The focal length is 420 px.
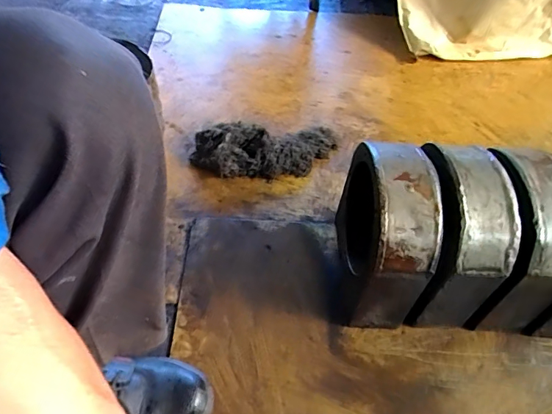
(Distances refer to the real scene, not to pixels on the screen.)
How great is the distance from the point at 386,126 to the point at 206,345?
0.668m

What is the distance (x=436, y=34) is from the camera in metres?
1.260

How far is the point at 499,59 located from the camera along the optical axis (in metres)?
1.252

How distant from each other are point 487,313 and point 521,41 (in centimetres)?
103.5

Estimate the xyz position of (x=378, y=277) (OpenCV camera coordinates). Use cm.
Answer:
(13.6, 9.4, 55.6)

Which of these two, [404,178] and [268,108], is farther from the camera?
[268,108]

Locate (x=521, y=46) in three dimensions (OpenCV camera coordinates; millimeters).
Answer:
(756, -494, 1295)

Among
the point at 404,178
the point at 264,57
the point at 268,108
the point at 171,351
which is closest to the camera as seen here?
the point at 404,178

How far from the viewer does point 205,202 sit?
0.825 meters

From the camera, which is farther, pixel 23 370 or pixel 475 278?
pixel 475 278

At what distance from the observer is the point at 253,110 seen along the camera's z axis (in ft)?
3.346

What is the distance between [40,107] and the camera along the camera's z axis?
212 millimetres

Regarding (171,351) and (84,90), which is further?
(171,351)

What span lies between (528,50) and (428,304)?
1.088 m

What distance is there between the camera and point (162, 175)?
31.3cm

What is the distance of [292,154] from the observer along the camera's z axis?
0.881m

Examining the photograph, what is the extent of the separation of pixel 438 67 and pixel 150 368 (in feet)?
3.616

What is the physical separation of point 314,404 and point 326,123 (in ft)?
2.085

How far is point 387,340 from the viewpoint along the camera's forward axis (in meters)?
0.655

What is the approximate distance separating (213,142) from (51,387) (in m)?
0.669

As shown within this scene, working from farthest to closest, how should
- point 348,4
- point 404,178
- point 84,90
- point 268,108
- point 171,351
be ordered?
point 348,4
point 268,108
point 171,351
point 404,178
point 84,90

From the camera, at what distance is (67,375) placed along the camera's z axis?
0.245 meters

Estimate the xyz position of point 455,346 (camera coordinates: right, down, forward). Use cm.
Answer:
(28.1, 21.9, 65.5)
